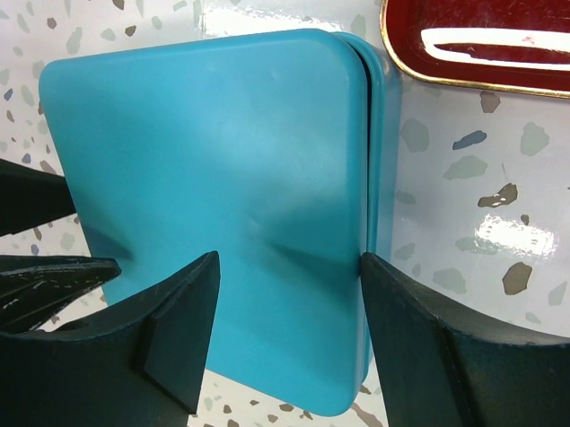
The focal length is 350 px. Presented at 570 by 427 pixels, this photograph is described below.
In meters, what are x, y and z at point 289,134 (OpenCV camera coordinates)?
(0.002, -0.031, 0.137)

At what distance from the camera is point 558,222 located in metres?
0.172

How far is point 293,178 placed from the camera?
5.61 inches

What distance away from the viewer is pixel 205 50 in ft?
0.465

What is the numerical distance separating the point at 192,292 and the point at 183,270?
15mm

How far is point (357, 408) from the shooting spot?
262 mm

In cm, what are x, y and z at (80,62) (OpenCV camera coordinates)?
(-10.1, -7.5, 17.6)

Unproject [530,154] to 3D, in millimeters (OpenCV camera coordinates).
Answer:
(120, -29, 169)

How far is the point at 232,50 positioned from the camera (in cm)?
13.7

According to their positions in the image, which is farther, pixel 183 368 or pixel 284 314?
pixel 284 314

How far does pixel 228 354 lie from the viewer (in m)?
0.198

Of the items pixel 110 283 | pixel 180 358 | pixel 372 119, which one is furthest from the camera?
pixel 110 283

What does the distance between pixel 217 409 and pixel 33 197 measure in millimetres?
245

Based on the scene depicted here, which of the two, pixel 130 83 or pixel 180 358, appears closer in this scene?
pixel 180 358

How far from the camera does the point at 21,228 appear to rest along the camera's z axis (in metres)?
0.234

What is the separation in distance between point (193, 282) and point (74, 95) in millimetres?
136

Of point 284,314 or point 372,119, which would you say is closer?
point 372,119

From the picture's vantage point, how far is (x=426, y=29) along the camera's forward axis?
0.170 meters

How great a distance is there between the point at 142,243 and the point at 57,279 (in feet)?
0.149

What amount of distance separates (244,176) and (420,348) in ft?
0.328

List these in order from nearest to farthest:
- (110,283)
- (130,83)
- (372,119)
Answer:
1. (372,119)
2. (130,83)
3. (110,283)

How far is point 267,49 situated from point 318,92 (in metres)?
0.025

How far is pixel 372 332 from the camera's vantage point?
0.411 ft
